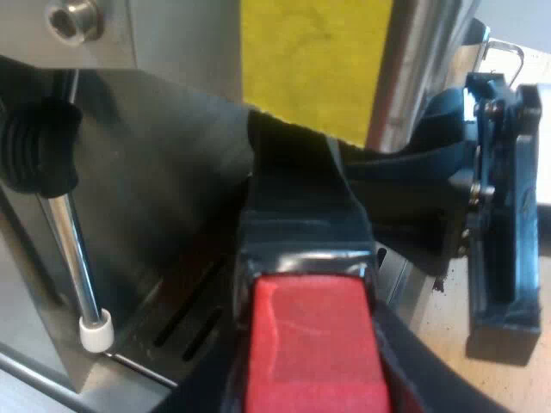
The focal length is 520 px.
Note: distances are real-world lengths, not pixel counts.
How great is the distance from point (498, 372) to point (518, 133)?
0.192 metres

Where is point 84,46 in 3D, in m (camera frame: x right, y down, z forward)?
(-0.041, -0.036, 0.110)

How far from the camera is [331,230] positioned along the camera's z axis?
0.104m

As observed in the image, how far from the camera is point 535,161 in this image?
7.15 inches

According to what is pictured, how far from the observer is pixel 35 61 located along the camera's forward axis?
0.120 m

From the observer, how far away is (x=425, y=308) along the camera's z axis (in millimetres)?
356

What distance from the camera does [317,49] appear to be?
8.8 centimetres

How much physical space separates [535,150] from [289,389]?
14.4cm

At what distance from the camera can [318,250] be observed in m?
0.099

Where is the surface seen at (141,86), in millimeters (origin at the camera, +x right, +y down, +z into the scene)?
(-55, -52, 206)

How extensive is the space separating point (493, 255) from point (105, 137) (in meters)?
0.146

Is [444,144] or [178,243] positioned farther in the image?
[178,243]

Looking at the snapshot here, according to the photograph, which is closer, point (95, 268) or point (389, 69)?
point (389, 69)

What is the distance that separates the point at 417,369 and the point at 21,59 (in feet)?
0.358

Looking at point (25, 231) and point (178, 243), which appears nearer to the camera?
point (25, 231)

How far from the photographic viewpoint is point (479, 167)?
20.0 cm

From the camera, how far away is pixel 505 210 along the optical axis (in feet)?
0.591
